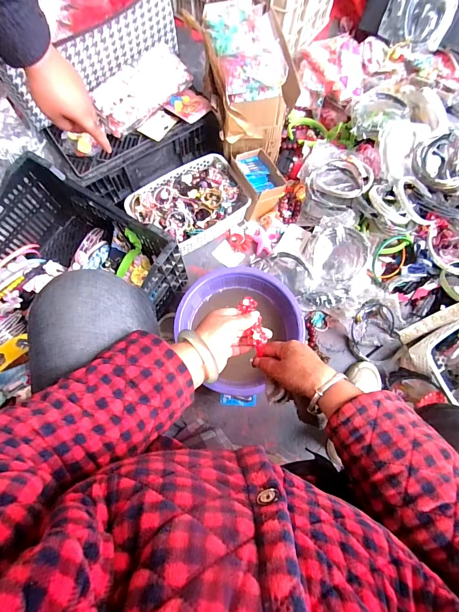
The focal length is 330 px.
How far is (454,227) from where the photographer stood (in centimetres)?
84.8

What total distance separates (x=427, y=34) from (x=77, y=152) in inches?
44.31

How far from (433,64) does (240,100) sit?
0.75 metres

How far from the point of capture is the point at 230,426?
0.78 meters

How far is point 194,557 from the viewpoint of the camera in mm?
169

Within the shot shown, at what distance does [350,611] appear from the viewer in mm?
170

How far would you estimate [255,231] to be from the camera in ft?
2.98

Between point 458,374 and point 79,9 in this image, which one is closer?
point 79,9

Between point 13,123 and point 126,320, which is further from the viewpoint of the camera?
point 13,123

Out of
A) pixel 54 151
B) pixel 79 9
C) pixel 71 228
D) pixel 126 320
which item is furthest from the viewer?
pixel 71 228

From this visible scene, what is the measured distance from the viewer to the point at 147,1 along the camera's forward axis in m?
0.67

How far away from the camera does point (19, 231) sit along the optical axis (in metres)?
0.78

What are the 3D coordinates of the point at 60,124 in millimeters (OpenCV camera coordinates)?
(-284, -306, 549)

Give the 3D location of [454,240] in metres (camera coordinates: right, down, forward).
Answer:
(0.609, -0.179, 0.885)

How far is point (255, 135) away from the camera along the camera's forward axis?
81.2 centimetres

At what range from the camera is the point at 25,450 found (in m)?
0.27

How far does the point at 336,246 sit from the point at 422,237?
0.24 m

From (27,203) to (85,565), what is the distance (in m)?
0.81

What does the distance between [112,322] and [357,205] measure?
2.393ft

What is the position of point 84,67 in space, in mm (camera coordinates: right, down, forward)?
(-309, -507, 693)

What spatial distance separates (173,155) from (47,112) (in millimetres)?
388

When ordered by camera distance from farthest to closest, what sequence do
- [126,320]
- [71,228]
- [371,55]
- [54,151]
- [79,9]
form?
[371,55] → [71,228] → [54,151] → [79,9] → [126,320]

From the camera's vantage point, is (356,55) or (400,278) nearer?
(400,278)
